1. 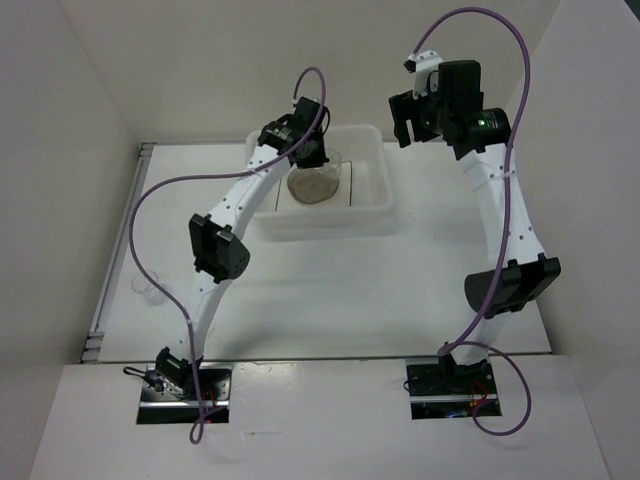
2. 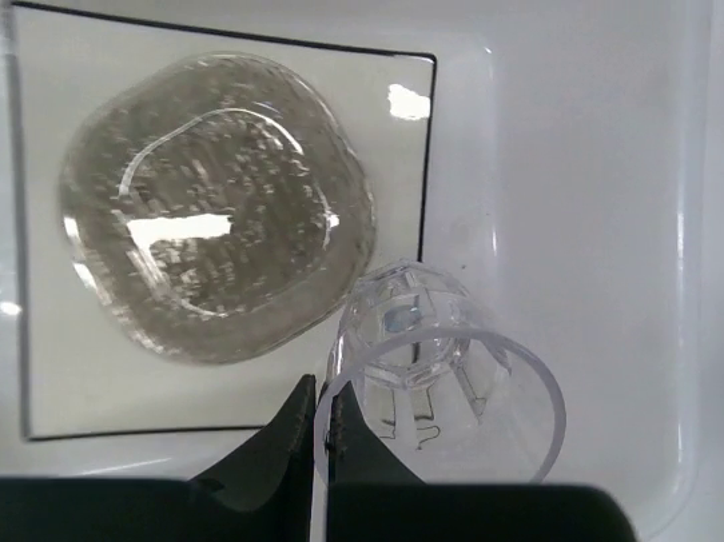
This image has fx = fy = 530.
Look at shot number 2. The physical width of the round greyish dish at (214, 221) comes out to 155 mm.
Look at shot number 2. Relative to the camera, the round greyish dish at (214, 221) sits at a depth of 275 mm.
